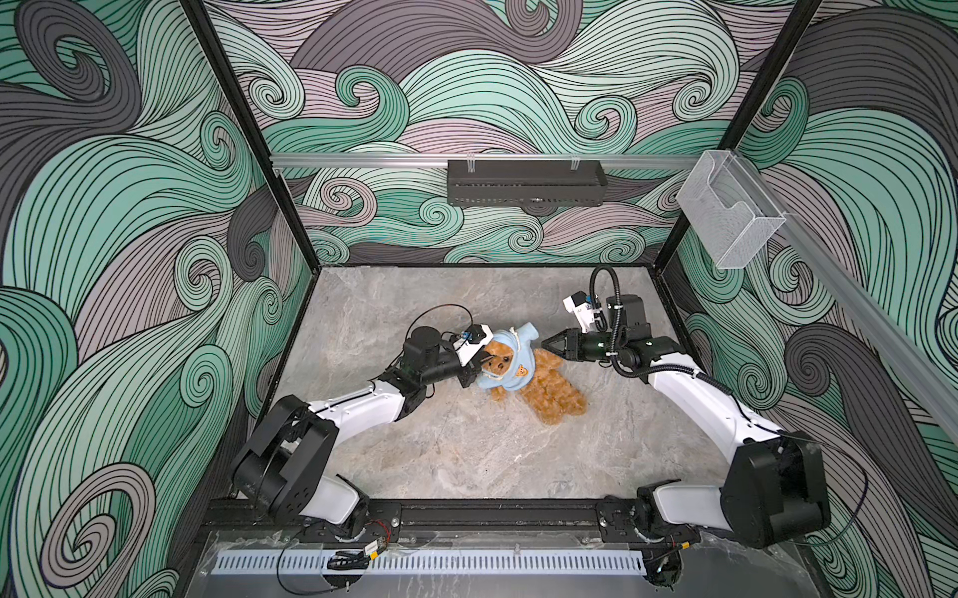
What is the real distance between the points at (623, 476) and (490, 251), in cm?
74.9
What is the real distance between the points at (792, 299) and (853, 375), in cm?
18.1
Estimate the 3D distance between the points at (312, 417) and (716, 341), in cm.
102.9
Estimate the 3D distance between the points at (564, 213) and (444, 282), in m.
0.439
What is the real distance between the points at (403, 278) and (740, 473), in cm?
98.3
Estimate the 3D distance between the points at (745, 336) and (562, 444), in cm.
52.9
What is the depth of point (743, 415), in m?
0.465
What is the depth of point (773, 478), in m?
0.408
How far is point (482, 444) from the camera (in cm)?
85.9
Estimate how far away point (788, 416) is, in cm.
78.1
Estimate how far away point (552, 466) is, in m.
0.826
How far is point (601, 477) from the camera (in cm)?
81.1
